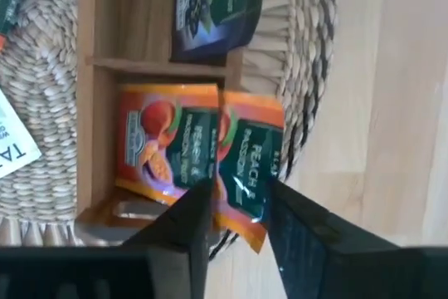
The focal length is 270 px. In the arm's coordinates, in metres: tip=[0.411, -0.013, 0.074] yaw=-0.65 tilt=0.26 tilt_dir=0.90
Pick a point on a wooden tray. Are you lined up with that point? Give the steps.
Wooden tray: pixel (86, 124)
Where the gripper would land: (235, 195)
Gap right in the image ≈ -0.072 m
Gap up in the image ≈ 0.029 m
Image right, in the arm's axes = (cos(yaw), sin(yaw)) = (cos(-0.65), sin(-0.65)) = (0.796, -0.605)
Image up, in the arm's axes = (-sin(yaw), cos(yaw)) = (0.605, 0.796)
Move = gap right × image right + gap up × image up = -0.072 × (0.796, -0.605) + 0.029 × (0.605, 0.796) = (-0.040, 0.067) m
Target = tip + move = (0.411, -0.013) + (-0.040, 0.067) = (0.371, 0.054) m
Length of the move = √((-0.040)² + 0.067²) = 0.078 m
Lined up (within 0.02 m)? 0.078 ≥ 0.02, so no
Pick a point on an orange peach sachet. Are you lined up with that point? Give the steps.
Orange peach sachet: pixel (244, 169)
Where the gripper would land: (235, 195)
Gap right in the image ≈ 0.004 m
Gap up in the image ≈ 0.012 m
Image right, in the arm's axes = (cos(yaw), sin(yaw)) = (cos(-0.65), sin(-0.65)) = (0.796, -0.605)
Image up, in the arm's axes = (-sin(yaw), cos(yaw)) = (0.605, 0.796)
Move = gap right × image right + gap up × image up = 0.004 × (0.796, -0.605) + 0.012 × (0.605, 0.796) = (0.010, 0.007) m
Target = tip + move = (0.411, -0.013) + (0.010, 0.007) = (0.421, -0.006) m
Length of the move = √(0.010² + 0.007²) = 0.012 m
Lined up (within 0.02 m)? 0.012 < 0.02, so yes
